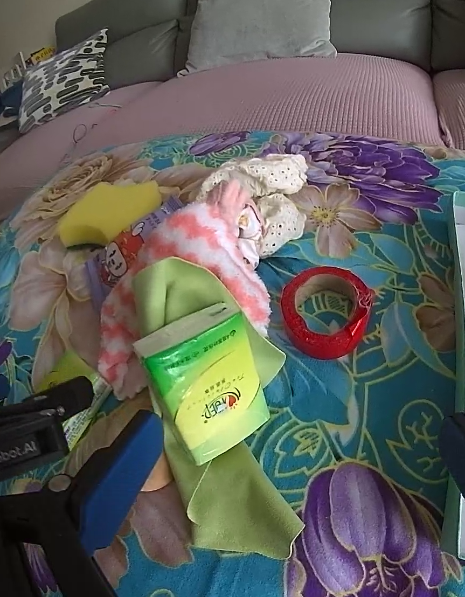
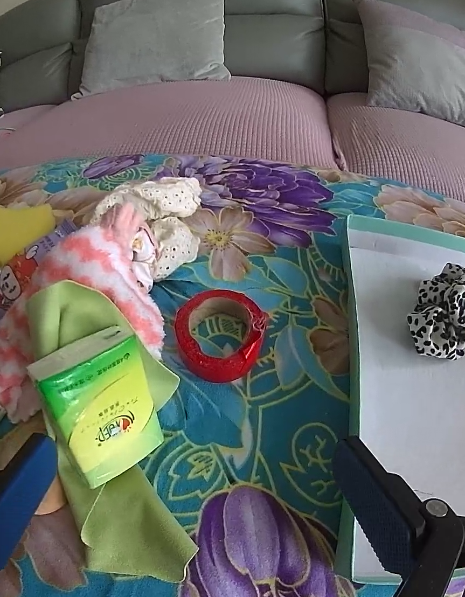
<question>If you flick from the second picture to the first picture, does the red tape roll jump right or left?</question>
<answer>Right</answer>
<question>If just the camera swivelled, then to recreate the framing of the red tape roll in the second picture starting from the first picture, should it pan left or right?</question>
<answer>Right</answer>
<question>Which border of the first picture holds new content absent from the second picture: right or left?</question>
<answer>Left</answer>
